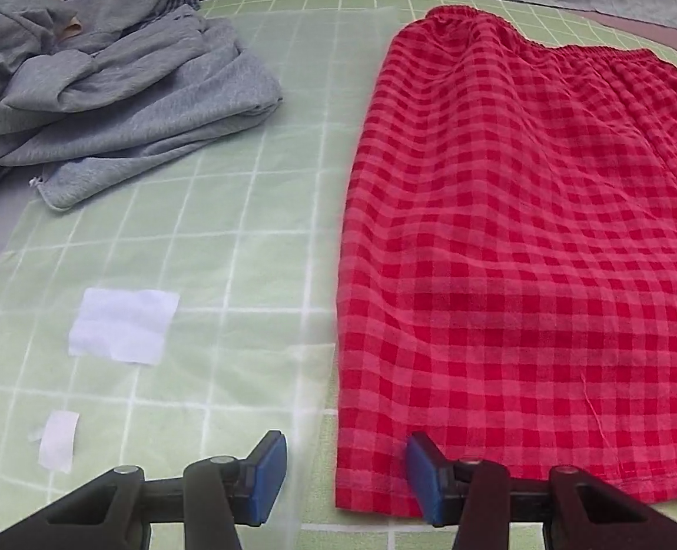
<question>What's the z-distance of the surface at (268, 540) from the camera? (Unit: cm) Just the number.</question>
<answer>14.0</answer>
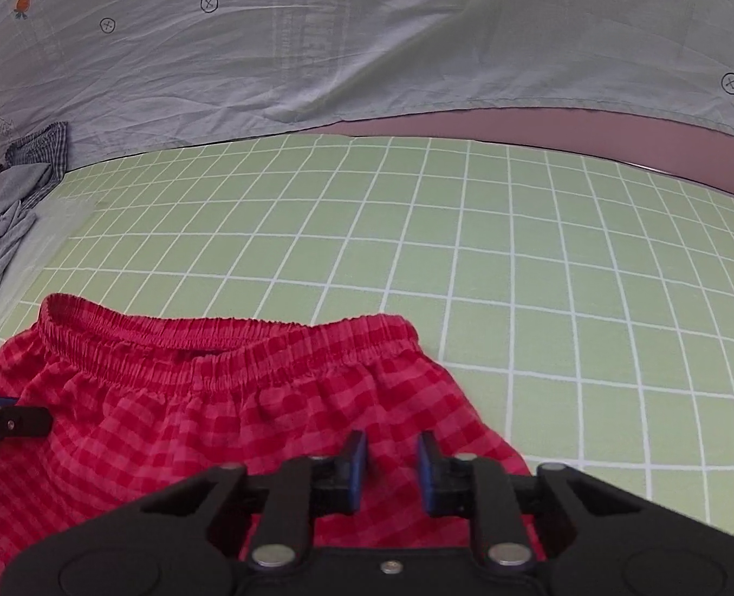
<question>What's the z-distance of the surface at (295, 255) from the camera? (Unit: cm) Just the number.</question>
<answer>27.5</answer>
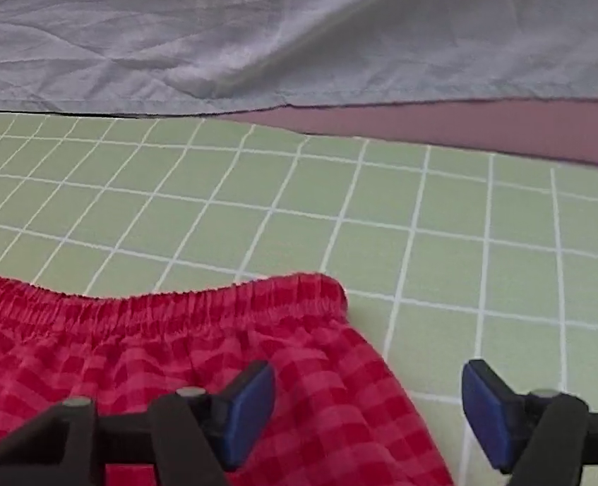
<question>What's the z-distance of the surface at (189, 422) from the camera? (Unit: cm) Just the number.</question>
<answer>8.4</answer>
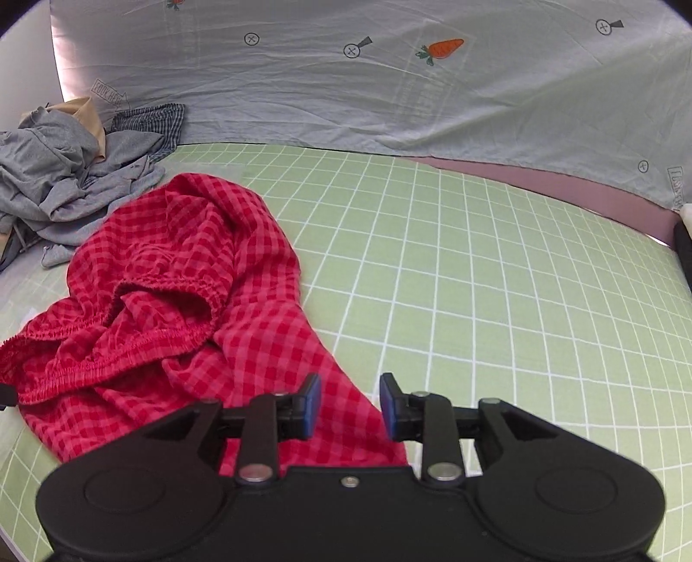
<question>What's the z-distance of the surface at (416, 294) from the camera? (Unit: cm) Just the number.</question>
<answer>29.4</answer>
